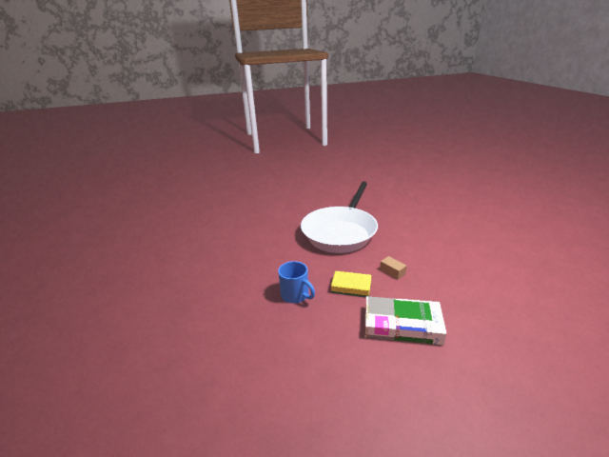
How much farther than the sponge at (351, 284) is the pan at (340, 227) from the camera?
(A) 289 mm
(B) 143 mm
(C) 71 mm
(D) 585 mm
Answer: A
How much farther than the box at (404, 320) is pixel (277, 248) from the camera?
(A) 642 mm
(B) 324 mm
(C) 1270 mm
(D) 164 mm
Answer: B
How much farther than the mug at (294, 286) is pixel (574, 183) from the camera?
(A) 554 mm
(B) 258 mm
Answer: A
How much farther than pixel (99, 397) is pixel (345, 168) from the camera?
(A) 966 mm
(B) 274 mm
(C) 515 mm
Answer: A
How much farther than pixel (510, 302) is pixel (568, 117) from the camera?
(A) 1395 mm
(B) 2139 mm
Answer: A
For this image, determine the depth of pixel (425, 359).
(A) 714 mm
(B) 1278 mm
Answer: A
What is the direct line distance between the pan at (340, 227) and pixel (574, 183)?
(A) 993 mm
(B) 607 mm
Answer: A
